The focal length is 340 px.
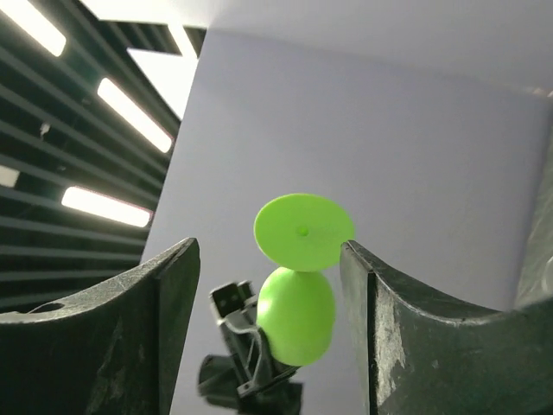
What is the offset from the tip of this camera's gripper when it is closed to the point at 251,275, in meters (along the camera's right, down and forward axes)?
(-0.074, 0.152, 0.669)

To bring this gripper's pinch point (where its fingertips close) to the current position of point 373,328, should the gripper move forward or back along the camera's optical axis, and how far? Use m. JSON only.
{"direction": "back", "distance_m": 0.055}

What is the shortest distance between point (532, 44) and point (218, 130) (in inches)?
27.74

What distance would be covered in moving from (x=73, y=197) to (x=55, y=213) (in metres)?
0.147

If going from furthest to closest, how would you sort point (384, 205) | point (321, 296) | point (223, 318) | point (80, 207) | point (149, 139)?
1. point (149, 139)
2. point (80, 207)
3. point (384, 205)
4. point (223, 318)
5. point (321, 296)

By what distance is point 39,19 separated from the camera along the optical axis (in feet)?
5.441

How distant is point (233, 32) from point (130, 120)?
2.007 m

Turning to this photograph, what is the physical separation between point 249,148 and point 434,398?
82.0 cm

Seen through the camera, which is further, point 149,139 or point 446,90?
point 149,139

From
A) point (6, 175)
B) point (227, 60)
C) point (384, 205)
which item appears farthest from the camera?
point (6, 175)

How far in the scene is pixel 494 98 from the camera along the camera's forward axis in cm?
81.8

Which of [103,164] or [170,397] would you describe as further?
[103,164]

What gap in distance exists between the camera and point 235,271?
82.3 cm

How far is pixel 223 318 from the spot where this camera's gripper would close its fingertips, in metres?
0.341

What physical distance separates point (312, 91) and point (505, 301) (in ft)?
2.206

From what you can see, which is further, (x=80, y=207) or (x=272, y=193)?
(x=80, y=207)

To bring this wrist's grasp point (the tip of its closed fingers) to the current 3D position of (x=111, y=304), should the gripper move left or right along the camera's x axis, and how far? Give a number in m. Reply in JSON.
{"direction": "left", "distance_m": 0.037}

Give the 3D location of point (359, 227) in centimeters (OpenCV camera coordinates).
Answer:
(18.3, 5.4, 81.0)

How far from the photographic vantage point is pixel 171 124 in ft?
10.585

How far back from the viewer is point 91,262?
2634 millimetres

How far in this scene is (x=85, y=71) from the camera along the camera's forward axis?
2.032 metres

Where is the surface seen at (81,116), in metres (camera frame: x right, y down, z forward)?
(-1.265, -0.557, 2.112)

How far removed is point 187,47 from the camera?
3196mm

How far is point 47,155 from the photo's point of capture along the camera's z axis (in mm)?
1941

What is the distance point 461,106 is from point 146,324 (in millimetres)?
912

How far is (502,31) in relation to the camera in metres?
0.655

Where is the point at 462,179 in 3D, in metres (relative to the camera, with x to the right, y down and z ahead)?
(0.428, -0.061, 0.804)
